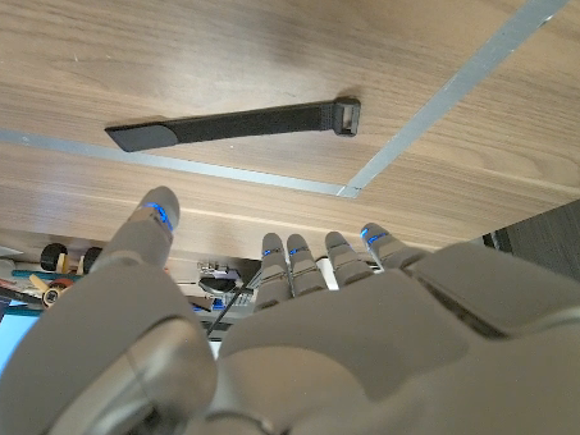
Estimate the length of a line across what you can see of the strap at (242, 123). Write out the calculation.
Physical size ≈ 19.4 cm
Endpoints: (108, 133), (358, 116)
Apparent size = sqrt((358 - 108)^2 + (133 - 116)^2) = 251 px
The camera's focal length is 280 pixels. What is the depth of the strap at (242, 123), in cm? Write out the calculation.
Distance = focal length * physical size / apparent size = 280 * 19.4 / 251 = 21.6 cm
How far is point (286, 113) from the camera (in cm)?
20.4
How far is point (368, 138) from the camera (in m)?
0.226
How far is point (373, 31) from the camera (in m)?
0.151
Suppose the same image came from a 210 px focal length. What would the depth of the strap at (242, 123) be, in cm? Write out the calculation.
Distance = focal length * physical size / apparent size = 210 * 19.4 / 251 = 16.2 cm
